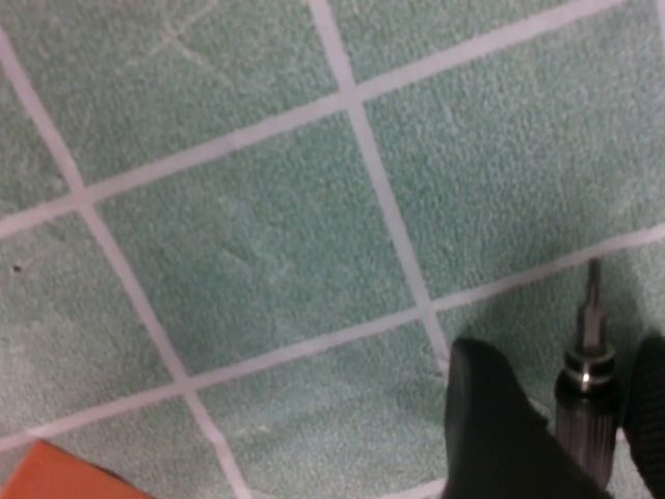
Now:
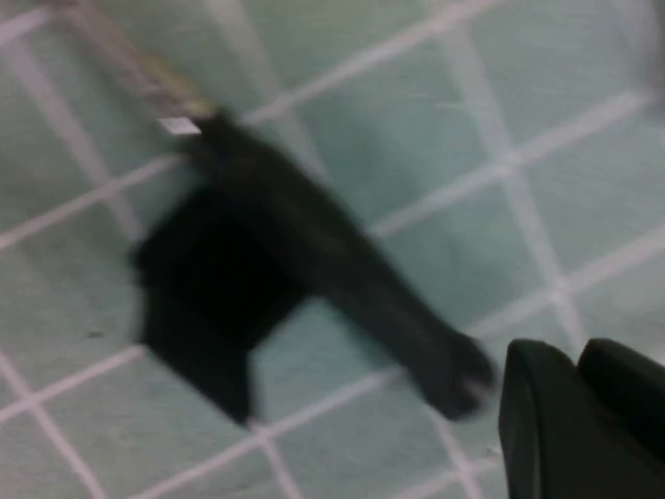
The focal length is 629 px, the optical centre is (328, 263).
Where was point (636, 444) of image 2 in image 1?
on the gripper
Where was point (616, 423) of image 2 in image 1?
on the gripper
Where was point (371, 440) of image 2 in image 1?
out of view
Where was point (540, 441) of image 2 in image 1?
on the gripper
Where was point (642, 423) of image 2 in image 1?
on the gripper
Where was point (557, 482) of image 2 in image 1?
on the gripper
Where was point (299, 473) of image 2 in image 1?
out of view
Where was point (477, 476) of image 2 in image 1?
out of view
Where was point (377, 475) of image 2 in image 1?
out of view
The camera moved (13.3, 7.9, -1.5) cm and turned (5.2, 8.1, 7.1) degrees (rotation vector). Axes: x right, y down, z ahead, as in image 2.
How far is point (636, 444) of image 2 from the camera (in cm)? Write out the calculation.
Match in image 1: it moves with the camera, so can't triangulate
Estimated depth ≈ 7.6 cm
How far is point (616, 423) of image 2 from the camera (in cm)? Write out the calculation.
Match in image 1: it moves with the camera, so can't triangulate
Estimated depth ≈ 8.2 cm
